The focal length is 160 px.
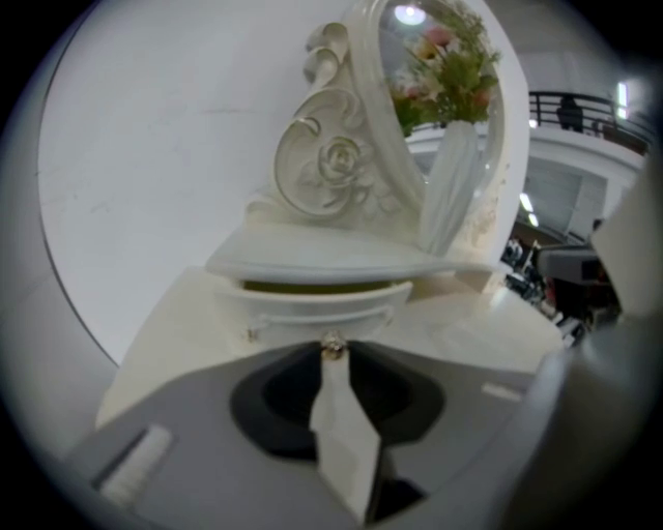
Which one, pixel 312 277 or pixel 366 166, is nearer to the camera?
pixel 312 277

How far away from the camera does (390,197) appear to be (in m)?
0.243

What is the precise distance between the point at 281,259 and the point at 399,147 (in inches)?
9.37

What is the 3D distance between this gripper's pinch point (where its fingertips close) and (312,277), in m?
0.049

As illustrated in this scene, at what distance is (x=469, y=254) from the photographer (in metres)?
0.397

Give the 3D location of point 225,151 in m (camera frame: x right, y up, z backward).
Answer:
(-0.154, 0.163, -0.170)

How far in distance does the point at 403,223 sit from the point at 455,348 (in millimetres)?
224

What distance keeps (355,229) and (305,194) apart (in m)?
0.100

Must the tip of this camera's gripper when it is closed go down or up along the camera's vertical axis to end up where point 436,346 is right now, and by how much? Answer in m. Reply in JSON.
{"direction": "down", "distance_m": 0.056}

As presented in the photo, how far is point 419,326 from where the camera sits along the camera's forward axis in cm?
20.7

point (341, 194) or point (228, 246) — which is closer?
point (228, 246)

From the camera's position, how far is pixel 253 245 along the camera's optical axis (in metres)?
0.128

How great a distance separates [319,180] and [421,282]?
306 millimetres

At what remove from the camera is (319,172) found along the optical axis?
184 mm

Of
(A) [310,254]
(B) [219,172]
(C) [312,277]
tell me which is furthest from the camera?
(B) [219,172]

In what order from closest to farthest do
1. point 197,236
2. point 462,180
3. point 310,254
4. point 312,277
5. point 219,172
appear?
point 312,277 → point 310,254 → point 462,180 → point 219,172 → point 197,236

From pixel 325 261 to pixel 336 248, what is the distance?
35mm

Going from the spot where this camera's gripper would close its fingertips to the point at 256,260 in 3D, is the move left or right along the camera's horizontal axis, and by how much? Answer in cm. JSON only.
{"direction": "left", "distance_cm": 6.2}

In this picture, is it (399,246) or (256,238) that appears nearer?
(256,238)

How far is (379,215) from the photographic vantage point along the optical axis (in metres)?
0.254

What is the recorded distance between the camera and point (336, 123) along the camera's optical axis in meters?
0.167

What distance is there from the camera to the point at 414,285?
317 mm

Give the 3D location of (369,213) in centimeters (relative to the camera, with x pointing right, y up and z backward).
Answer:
(6.1, 8.4, -24.6)

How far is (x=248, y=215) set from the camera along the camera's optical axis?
0.636 feet

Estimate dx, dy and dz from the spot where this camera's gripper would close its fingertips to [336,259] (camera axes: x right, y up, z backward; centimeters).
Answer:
(-0.5, 5.8, -2.4)

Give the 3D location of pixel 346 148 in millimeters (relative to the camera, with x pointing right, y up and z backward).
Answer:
(18, 152, -176)

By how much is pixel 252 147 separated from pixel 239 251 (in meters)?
0.177
